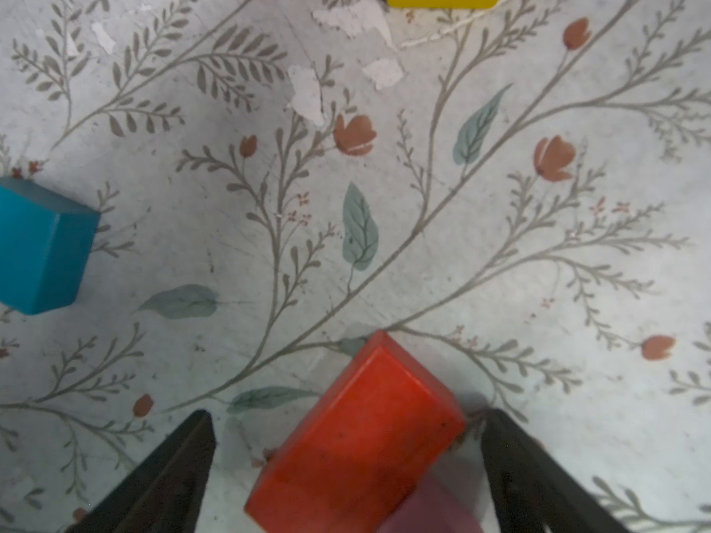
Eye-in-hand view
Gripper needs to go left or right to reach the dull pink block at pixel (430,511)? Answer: right
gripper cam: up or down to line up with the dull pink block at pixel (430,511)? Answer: down
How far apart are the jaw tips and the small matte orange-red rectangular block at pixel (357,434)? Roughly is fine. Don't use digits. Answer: one centimetre
